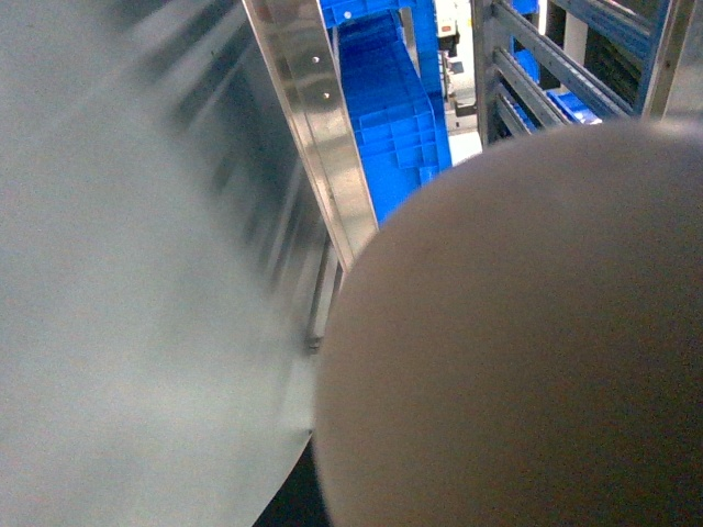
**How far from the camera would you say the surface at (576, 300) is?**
2.6 inches

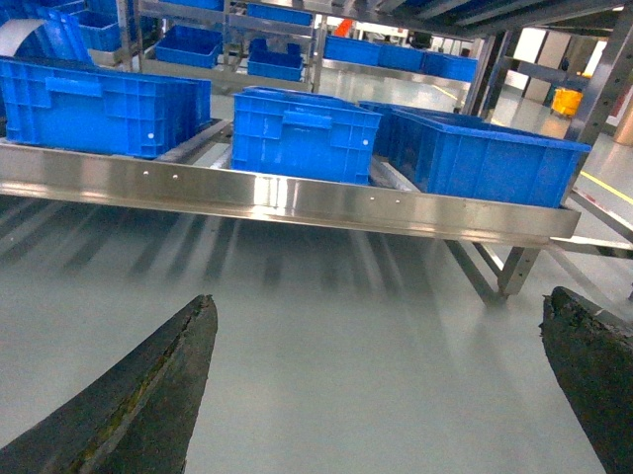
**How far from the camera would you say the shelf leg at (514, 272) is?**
44.7 inches

